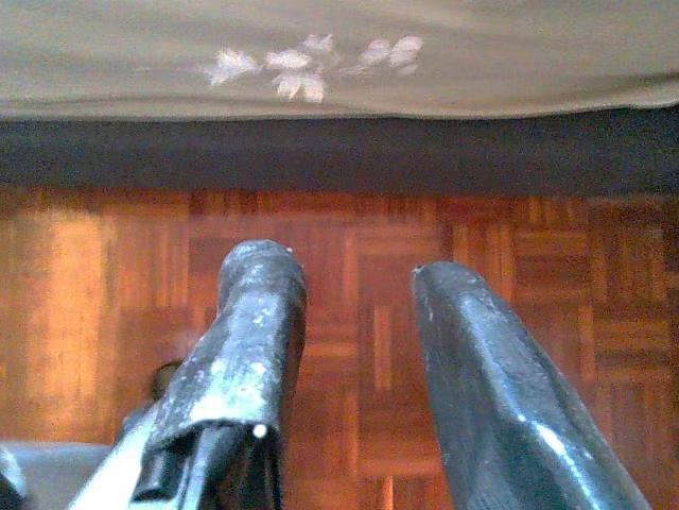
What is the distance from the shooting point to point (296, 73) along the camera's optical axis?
0.395m

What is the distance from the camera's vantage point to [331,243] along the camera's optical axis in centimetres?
72.0

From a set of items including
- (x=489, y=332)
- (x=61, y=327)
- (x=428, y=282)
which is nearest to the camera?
(x=489, y=332)

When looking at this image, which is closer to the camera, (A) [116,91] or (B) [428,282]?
(B) [428,282]

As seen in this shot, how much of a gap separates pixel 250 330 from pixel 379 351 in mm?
677

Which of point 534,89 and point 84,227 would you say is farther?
point 84,227

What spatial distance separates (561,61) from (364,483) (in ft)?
2.219

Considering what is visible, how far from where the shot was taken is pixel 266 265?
0.283 ft

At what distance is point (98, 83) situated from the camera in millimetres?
390

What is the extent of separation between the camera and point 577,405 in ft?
0.200

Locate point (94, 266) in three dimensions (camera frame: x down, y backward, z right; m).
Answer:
(0.025, -0.708, -0.410)

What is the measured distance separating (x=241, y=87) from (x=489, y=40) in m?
0.231

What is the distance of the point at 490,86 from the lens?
427 millimetres

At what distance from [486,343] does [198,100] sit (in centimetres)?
44.2

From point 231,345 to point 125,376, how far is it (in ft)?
2.455

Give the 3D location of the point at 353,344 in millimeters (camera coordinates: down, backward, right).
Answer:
(158, -715, 25)

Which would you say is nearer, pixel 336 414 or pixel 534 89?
pixel 534 89

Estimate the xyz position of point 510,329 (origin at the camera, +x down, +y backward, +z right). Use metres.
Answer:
(0.013, -0.068, 0.027)

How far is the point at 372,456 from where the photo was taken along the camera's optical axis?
717 millimetres

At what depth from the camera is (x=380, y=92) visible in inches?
16.93

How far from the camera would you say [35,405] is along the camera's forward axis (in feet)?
2.267

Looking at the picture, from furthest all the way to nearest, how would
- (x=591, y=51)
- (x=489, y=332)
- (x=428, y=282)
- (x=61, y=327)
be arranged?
(x=61, y=327)
(x=591, y=51)
(x=428, y=282)
(x=489, y=332)

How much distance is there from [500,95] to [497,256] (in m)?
0.368
